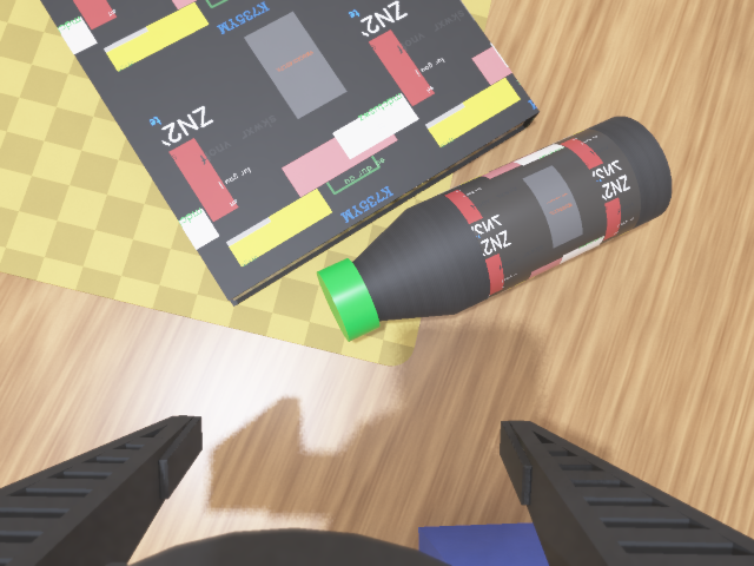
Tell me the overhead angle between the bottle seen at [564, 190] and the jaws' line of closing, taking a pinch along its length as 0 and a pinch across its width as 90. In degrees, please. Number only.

27

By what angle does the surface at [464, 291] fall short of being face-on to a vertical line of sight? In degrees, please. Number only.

50

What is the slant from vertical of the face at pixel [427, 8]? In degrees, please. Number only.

90

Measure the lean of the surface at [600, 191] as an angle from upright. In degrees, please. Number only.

76

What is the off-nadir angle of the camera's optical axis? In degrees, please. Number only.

12

